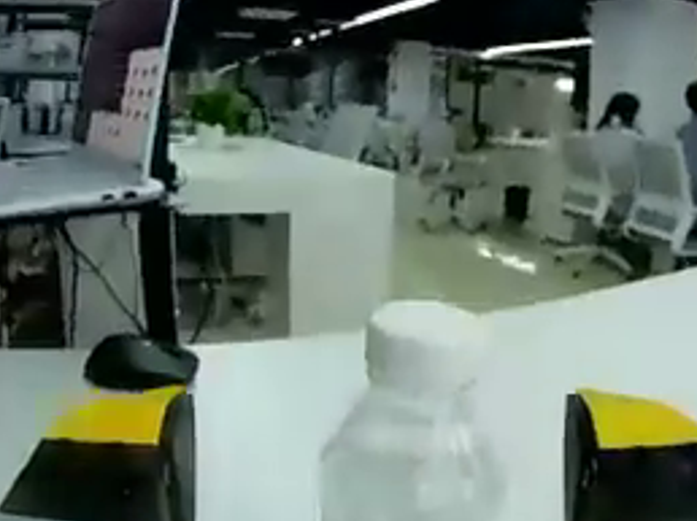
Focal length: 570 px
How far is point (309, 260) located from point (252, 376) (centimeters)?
154 centimeters.
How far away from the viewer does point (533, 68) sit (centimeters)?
490 centimeters.
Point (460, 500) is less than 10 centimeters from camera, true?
No.
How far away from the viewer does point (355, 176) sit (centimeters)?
202 centimeters.
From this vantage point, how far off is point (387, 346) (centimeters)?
16 centimeters.
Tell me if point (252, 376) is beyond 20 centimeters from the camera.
Yes.
